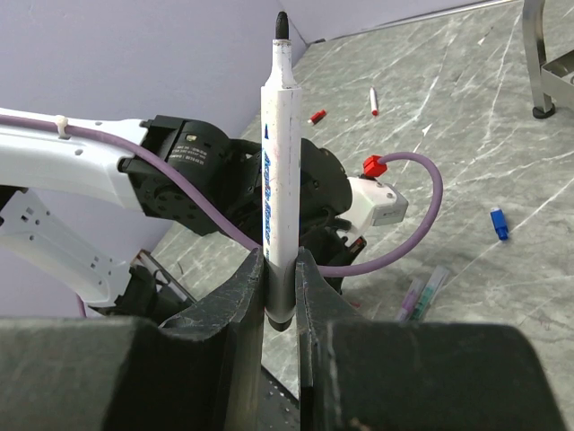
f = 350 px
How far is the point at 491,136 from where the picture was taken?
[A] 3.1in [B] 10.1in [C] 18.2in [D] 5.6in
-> [C] 18.2in
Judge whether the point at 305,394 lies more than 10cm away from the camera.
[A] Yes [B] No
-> [B] No
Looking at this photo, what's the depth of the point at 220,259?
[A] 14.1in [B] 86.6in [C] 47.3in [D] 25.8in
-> [D] 25.8in
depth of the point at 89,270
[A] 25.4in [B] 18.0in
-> [B] 18.0in
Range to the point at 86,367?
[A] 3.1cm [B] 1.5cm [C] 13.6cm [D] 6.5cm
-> [A] 3.1cm
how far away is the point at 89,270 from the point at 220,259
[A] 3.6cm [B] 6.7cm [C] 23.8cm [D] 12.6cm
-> [C] 23.8cm
